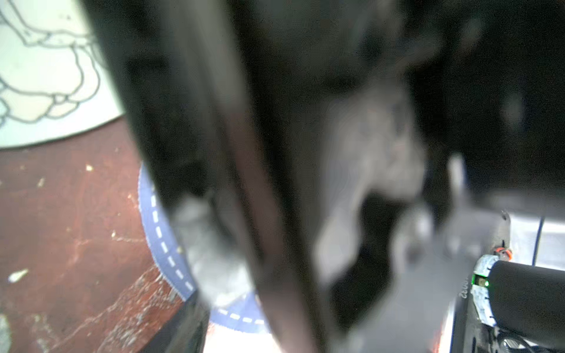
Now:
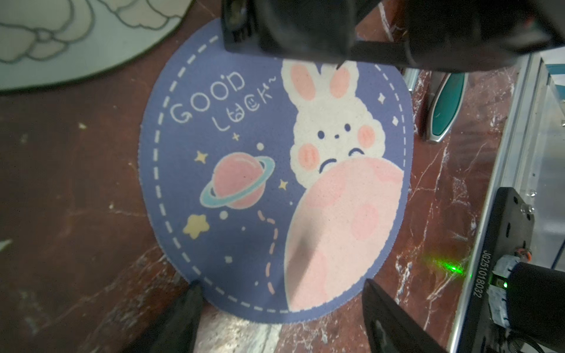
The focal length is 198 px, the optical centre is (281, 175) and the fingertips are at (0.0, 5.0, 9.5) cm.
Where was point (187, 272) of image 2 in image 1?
[181, 288]
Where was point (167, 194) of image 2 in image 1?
[163, 218]
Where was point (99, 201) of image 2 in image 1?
[103, 230]
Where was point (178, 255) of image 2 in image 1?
[173, 272]
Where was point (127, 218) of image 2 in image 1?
[127, 244]
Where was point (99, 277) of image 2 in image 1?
[102, 299]
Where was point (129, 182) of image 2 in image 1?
[128, 212]
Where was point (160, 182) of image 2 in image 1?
[157, 208]
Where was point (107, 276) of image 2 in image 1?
[109, 297]
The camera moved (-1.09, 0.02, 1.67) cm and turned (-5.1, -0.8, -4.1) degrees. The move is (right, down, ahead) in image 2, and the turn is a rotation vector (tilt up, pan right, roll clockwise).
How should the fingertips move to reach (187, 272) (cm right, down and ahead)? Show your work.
Match in image 1: (181, 288)
Lens distortion: small, but non-square pixels can throw off triangulation
Depth by eye ≈ 9.5 cm
Right of the camera ≈ -4.5 cm
Down from the camera ≈ 4.4 cm
From the fingertips = (right, down, depth) - fingertips = (-4.5, 4.4, 9.5) - (0.0, 5.0, 9.5) = (-4.5, -0.6, 0.0) cm
Between the fingers? maybe
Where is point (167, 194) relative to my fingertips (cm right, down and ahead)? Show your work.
Match in image 1: (163, 218)
Lens distortion: small
Without the rotation = (163, 218) rotated by (5.1, 0.8, 4.1) degrees = (166, 191)
Disparity in y = 191 - 194 = -3 px, too small to triangulate
Depth by eye ≈ 9.3 cm
Right of the camera = (x - centre x) · depth / focal length = (167 - 281) · 9.3 / 198 = -5.4 cm
Down from the camera = (y - centre y) · depth / focal length = (194 - 175) · 9.3 / 198 = 0.9 cm
From the fingertips = (right, down, depth) - fingertips = (-5.4, 0.9, 9.3) - (0.0, 5.0, 9.5) = (-5.4, -4.1, -0.2) cm
Between the fingers? no
